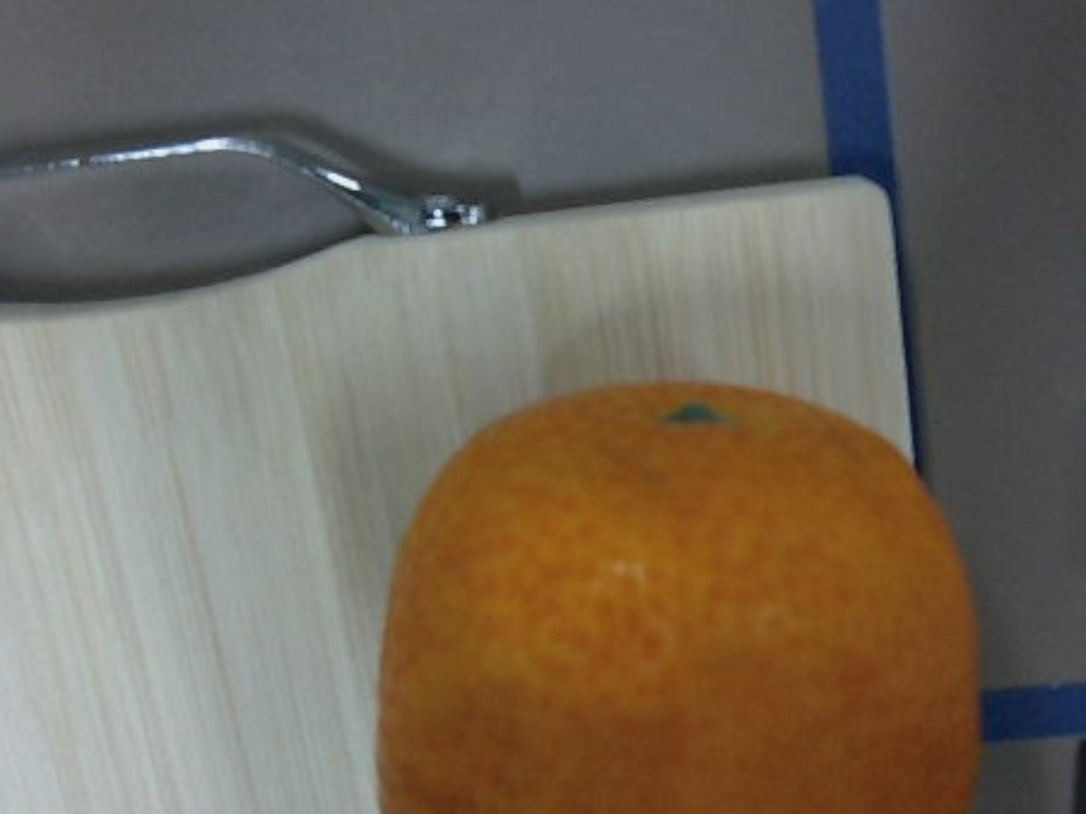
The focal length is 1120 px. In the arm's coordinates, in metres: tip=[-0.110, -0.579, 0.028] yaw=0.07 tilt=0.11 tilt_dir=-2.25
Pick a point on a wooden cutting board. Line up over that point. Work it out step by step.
Wooden cutting board: at (104, 557)
Going straight down, the gripper lands at: (727, 671)
Gap right in the image ≈ -0.103 m
Gap up in the image ≈ 0.024 m
Image right, in the arm's axes = (cos(yaw), sin(yaw)) = (cos(0.07), sin(0.07)) = (0.998, 0.070)
Image up, in the arm's axes = (-sin(yaw), cos(yaw)) = (-0.070, 0.998)
Move = gap right × image right + gap up × image up = -0.103 × (0.998, 0.070) + 0.024 × (-0.070, 0.998) = (-0.104, 0.017) m
Goal = tip + move = (-0.110, -0.579) + (-0.104, 0.017) = (-0.214, -0.562) m
Length of the move = √((-0.104)² + 0.017²) = 0.105 m
Lined up before the move (within 0.02 m)? 0.105 ≥ 0.02, so no
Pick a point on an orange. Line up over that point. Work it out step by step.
Orange: at (682, 658)
Going straight down, the gripper lands at: (727, 671)
Gap right in the image ≈ -0.005 m
Gap up in the image ≈ 0.033 m
Image right, in the arm's axes = (cos(yaw), sin(yaw)) = (cos(0.07), sin(0.07)) = (0.998, 0.070)
Image up, in the arm's axes = (-sin(yaw), cos(yaw)) = (-0.070, 0.998)
Move = gap right × image right + gap up × image up = -0.005 × (0.998, 0.070) + 0.033 × (-0.070, 0.998) = (-0.007, 0.033) m
Goal = tip + move = (-0.110, -0.579) + (-0.007, 0.033) = (-0.117, -0.546) m
Length of the move = √((-0.007)² + 0.033²) = 0.034 m
Lined up before the move (within 0.02 m)? 0.034 ≥ 0.02, so no
